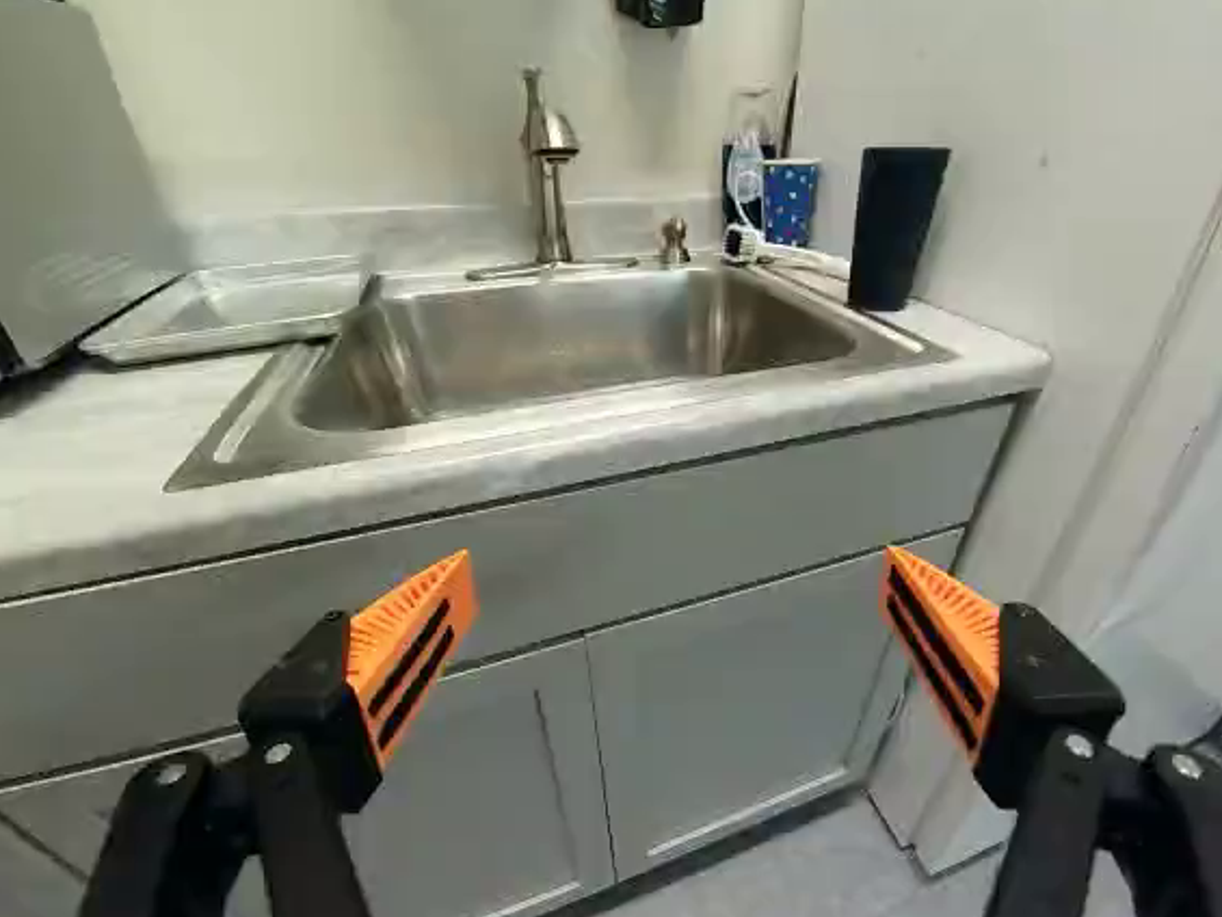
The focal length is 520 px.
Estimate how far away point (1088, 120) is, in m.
0.44
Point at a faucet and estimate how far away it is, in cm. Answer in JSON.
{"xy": [550, 139], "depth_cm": 53.8}
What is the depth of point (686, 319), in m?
0.85
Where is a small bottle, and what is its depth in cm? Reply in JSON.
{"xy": [751, 143], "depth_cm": 82.8}
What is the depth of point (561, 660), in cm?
46.3
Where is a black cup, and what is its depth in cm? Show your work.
Location: (900, 178)
Opposite edges: (855, 223), (926, 231)
Apparent size = √((926 - 855)² + (231 - 223)²) = 71 px
True size ≈ 7.7 cm
Distance = focal length · true size / apparent size = 520 · 7.7 / 71 = 56.4 cm
